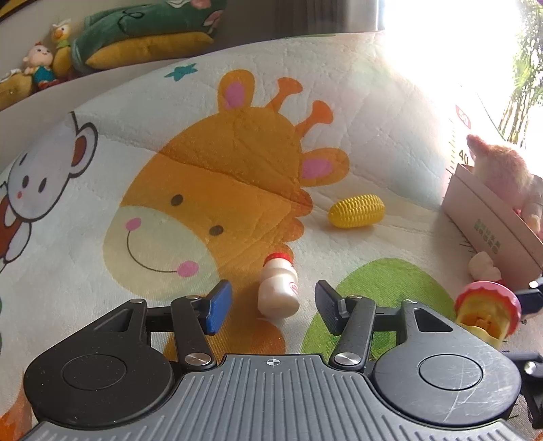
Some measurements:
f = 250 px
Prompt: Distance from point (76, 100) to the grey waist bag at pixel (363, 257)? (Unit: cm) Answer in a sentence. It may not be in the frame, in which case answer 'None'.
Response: None

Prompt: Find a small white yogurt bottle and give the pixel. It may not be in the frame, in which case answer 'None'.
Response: (278, 289)

